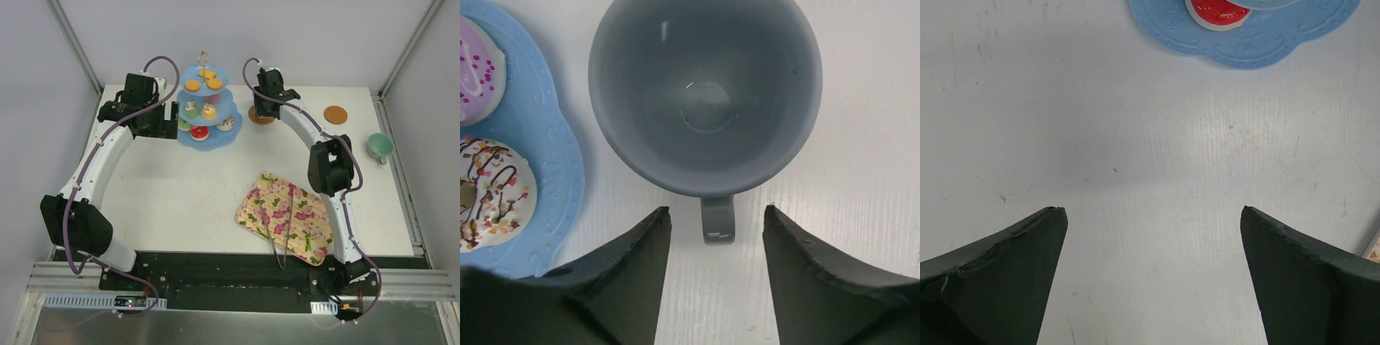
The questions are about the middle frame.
- the white chocolate-drizzled donut at (468, 194) side-to-side offset from the fingertips (mm; use signs: + is left): +150
- approach-axis distance from the gripper tips to the white chocolate-drizzled donut at (468, 194) (mm): 27
